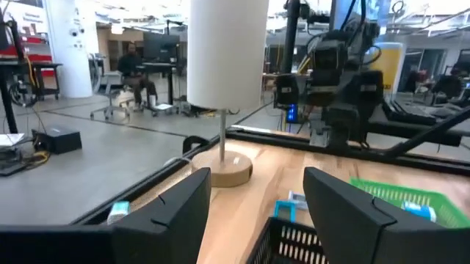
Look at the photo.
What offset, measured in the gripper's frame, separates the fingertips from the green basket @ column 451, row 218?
right: 32 centimeters, down: 19 centimeters, forward: 20 centimeters
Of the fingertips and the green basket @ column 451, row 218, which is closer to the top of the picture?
the fingertips
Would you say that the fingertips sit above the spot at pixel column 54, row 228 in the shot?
yes
